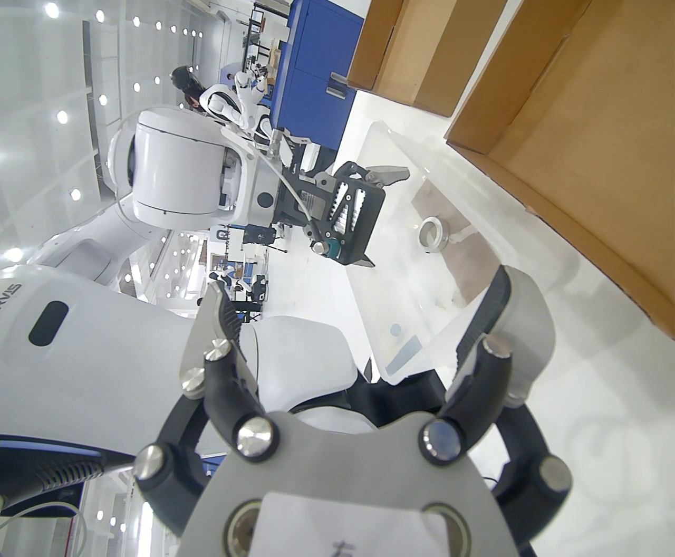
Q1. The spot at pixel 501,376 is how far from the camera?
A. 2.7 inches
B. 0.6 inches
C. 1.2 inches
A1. A. 2.7 inches

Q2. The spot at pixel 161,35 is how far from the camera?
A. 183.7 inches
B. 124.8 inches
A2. A. 183.7 inches

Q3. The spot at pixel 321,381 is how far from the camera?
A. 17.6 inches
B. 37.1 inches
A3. A. 17.6 inches

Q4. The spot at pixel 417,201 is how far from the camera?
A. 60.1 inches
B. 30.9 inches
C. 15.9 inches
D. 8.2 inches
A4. C. 15.9 inches

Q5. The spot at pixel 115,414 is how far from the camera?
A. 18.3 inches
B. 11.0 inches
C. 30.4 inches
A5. B. 11.0 inches

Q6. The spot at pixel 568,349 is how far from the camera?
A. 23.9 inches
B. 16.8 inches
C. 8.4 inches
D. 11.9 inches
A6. C. 8.4 inches

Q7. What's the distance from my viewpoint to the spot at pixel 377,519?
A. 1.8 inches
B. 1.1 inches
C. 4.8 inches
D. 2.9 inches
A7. A. 1.8 inches

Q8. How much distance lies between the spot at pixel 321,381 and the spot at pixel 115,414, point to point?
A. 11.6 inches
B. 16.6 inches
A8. A. 11.6 inches

